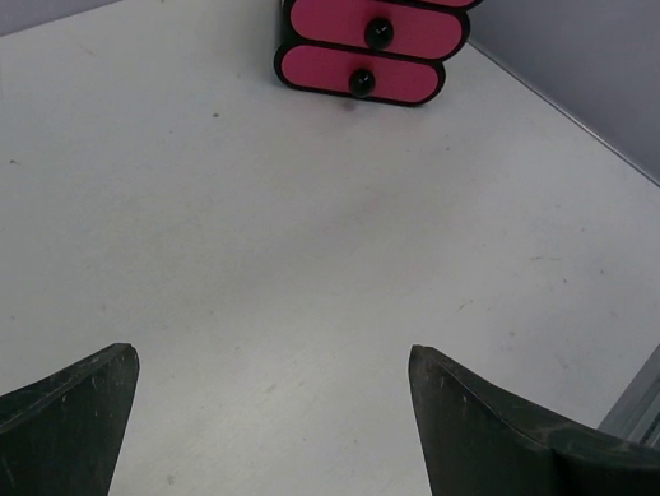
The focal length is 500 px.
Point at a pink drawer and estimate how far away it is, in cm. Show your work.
Pixel: (305, 66)
Endpoints: (275, 62), (441, 86)
Span in pixels = √((441 - 275)² + (86 - 62)²) = 168 px
Real span ≈ 19.0 cm
Distance from the camera = focal length · real span / span in pixels = 500 · 19.0 / 168 = 56.5 cm
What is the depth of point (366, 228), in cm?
49.6
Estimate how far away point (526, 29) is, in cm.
67.9
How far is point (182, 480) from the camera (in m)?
0.36
